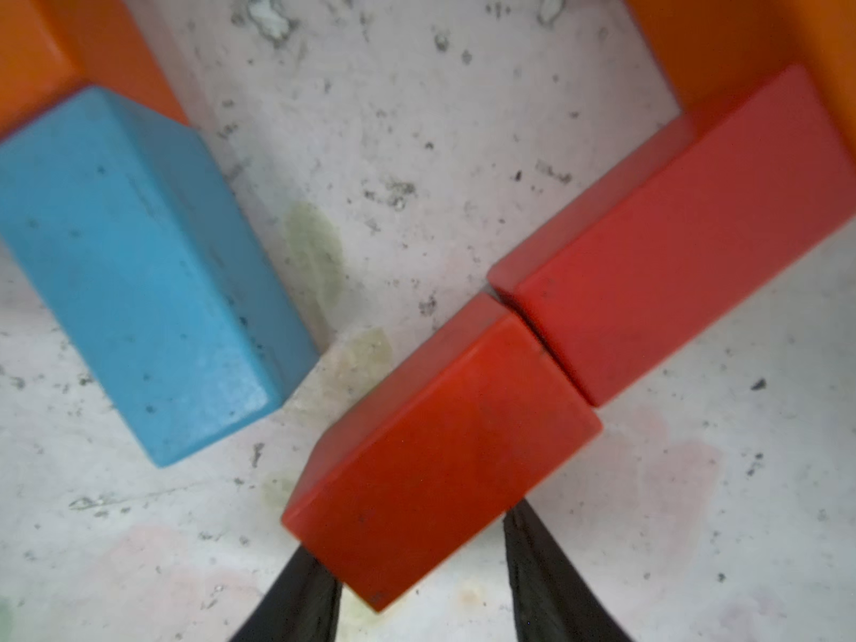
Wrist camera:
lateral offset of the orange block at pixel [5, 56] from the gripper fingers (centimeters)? 6.4 cm to the left
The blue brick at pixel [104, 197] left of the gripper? yes
